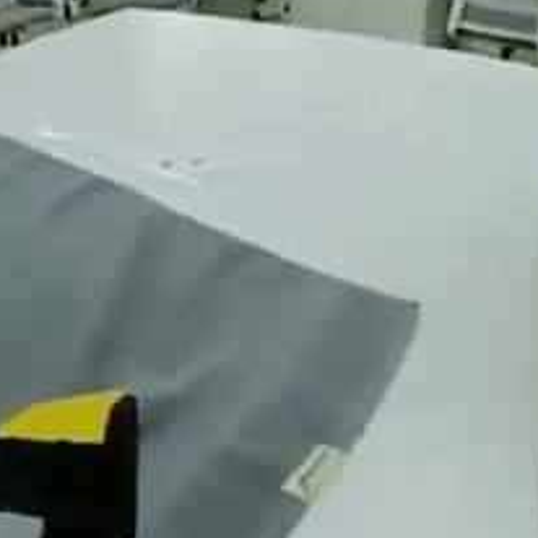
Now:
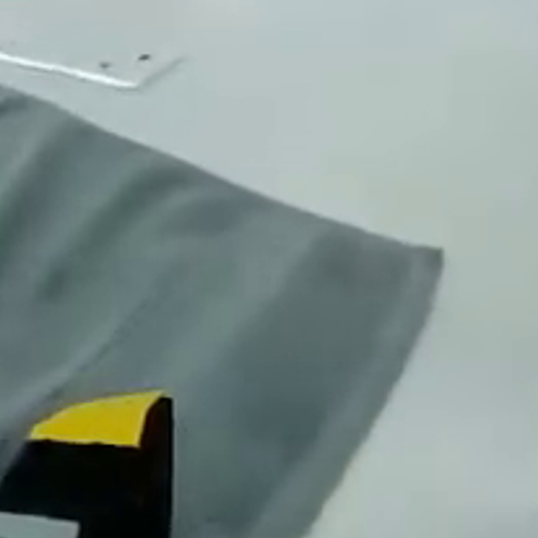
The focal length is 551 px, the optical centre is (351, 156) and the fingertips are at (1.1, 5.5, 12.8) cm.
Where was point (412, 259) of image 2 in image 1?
[397, 309]
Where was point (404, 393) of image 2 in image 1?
[386, 408]
